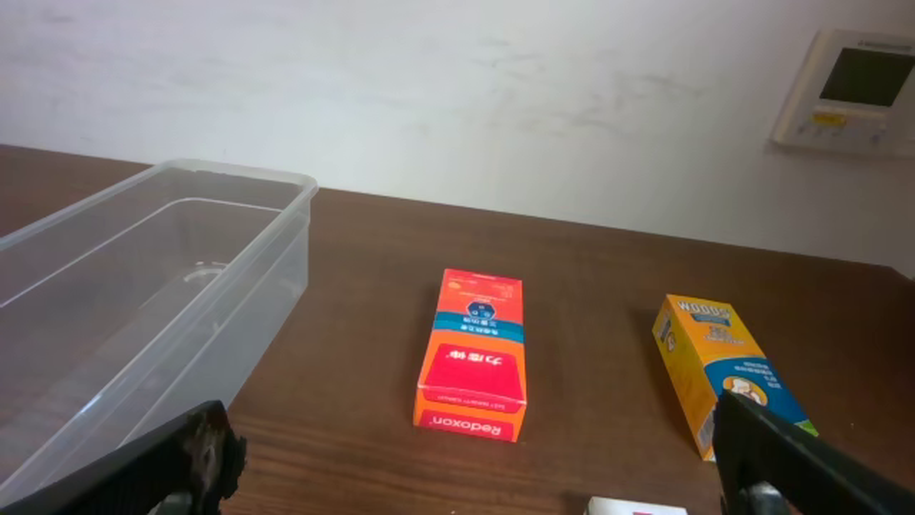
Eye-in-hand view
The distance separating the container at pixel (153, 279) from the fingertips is 0.38 m.
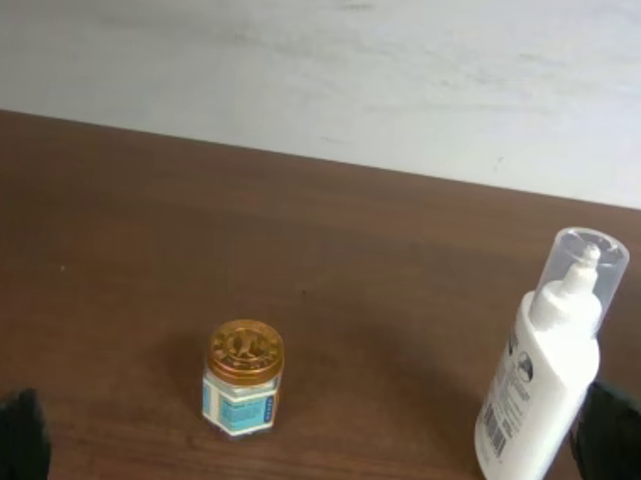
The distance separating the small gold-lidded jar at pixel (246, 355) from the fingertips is 0.19 m.
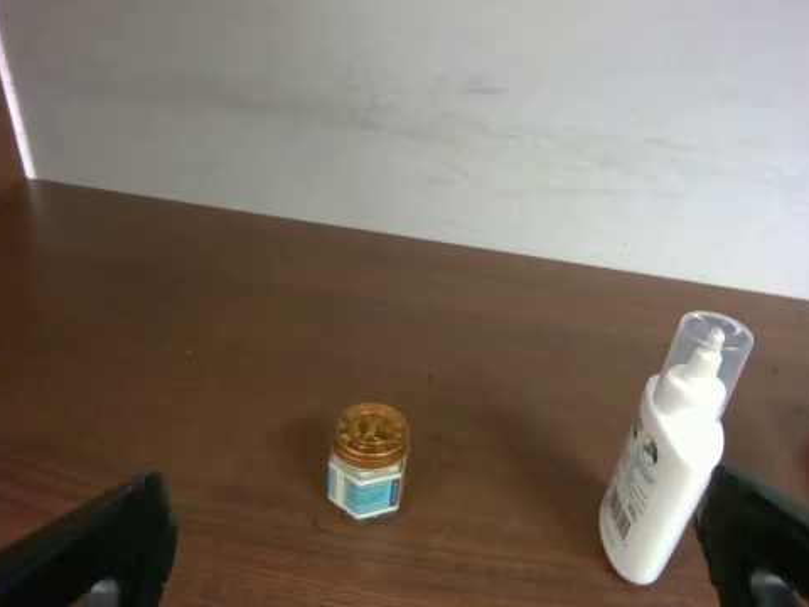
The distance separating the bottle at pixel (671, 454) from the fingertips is 0.17 m.
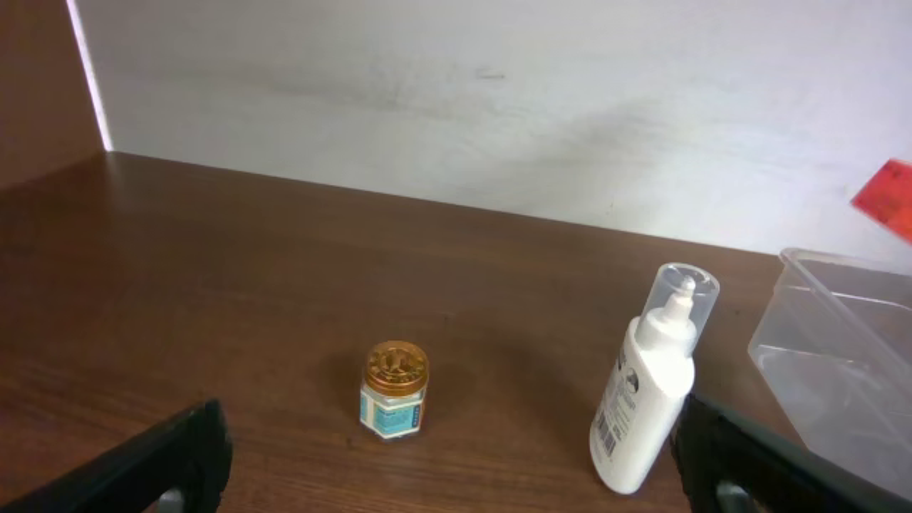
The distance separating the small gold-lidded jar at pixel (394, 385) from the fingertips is 0.18 m.
